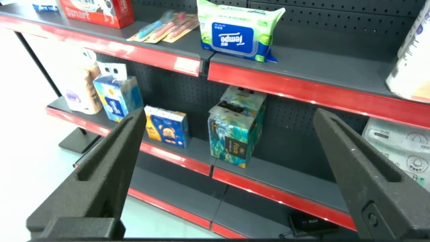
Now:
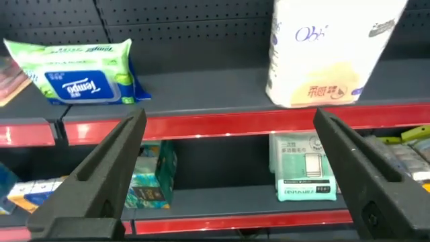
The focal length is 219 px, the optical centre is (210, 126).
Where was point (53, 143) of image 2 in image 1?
[197, 75]
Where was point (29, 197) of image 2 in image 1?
[152, 118]
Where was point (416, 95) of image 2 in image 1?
out of view
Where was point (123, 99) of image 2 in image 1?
[256, 56]
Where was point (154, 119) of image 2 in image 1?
[278, 77]
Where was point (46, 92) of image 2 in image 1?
[205, 38]
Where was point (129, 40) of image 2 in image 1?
[283, 9]
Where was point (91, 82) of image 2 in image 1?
[240, 36]
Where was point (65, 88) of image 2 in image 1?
[220, 37]
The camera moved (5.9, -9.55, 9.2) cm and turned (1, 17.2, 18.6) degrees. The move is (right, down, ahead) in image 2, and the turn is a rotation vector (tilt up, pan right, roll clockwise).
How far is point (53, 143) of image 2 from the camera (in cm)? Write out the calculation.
Same point in image 1: (197, 75)
Lens distortion: small
Corrected for the turn = (197, 75) rotated by (-1, -17.2, -18.6) degrees = (112, 94)
Parallax in x = 112 - 53 = 59 px
Pixels from centre = 112 - 210 = -98 px
Depth = (focal length * move right - pixels from centre * move ahead) / parallax = (219 * 5.9 - (-98) * 9.2) / 59 = (1292.1 - (-901.6)) / 59 = 2193.7 / 59 = 37.2 cm
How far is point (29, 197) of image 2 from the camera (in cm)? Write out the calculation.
Same point in image 1: (152, 118)
Lens distortion: small
Corrected for the turn = (152, 118) rotated by (-1, -17.2, -18.6) degrees = (75, 154)
Parallax in x = 75 - 29 = 46 px
Pixels from centre = 75 - 210 = -135 px
Depth = (focal length * move right - pixels from centre * move ahead) / parallax = (219 * 5.9 - (-135) * 9.2) / 46 = (1292.1 - (-1242)) / 46 = 2534.1 / 46 = 55.1 cm
